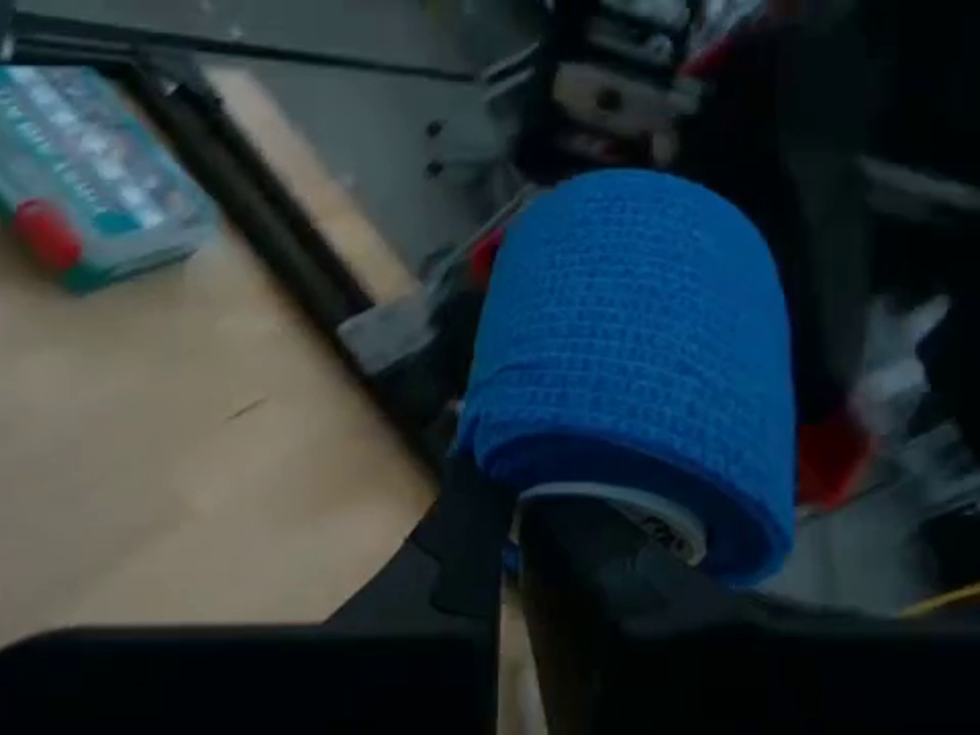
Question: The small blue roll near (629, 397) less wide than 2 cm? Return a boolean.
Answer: false

